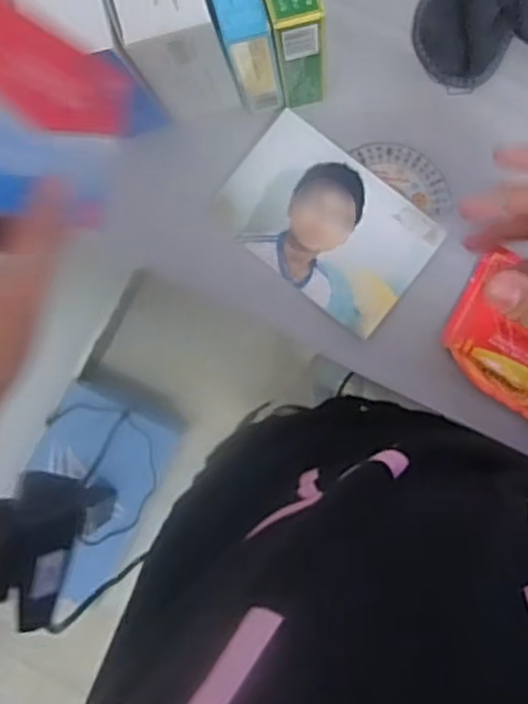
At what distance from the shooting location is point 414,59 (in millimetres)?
496

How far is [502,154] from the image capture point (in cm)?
34.8

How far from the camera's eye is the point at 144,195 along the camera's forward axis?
4.217ft

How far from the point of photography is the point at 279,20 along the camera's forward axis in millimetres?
364

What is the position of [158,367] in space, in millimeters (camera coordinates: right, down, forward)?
(-192, 17, 1377)

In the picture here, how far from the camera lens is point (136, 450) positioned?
1322mm

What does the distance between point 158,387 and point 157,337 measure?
0.095 m

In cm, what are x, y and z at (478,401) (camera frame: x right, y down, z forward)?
(15.0, 3.2, 49.8)

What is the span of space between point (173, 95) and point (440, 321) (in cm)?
24.1

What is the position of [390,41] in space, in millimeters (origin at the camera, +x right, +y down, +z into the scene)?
(96, -237, 497)

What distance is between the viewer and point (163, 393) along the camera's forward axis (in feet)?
4.550

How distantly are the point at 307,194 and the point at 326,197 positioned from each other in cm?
1.4

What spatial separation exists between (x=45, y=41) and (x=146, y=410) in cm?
107.8

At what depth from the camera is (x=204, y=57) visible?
407 millimetres

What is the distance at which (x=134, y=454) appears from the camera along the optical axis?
1320mm

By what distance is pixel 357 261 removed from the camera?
503mm
